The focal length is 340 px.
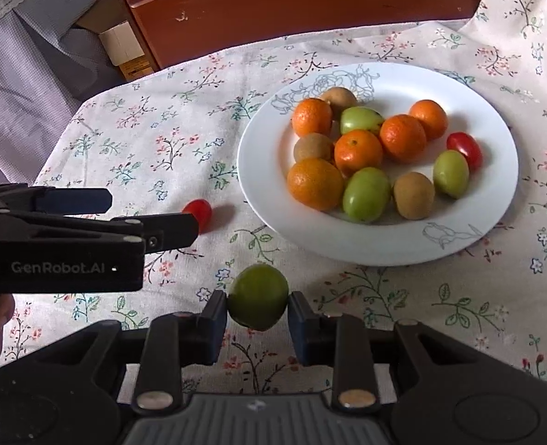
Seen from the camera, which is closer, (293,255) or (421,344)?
(421,344)

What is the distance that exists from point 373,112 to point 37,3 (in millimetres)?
576

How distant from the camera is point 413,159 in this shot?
0.21m

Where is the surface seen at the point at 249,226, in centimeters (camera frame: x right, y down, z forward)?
(-1.6, 0.3, 23.0)

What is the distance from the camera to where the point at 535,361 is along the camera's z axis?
131 mm

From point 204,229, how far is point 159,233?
0.255ft

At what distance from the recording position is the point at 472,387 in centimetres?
5.6

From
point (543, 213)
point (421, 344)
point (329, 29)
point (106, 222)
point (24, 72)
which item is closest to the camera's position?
point (421, 344)

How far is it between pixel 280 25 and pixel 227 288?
30.0cm

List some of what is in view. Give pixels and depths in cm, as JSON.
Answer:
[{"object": "green fruit", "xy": [258, 297], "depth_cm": 13.5}, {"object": "white plate", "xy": [486, 226], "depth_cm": 17.0}]

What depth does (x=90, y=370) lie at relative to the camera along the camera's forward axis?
0.06m

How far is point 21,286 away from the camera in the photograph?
0.09 metres

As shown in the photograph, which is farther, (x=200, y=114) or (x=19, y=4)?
(x=19, y=4)

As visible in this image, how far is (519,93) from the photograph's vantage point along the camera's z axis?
23.7cm

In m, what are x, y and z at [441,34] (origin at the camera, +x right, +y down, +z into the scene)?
(0.181, -0.198, 0.295)

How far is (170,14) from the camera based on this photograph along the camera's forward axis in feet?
1.10

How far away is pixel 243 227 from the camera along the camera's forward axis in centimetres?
23.1

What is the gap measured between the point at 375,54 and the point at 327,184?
0.21 m
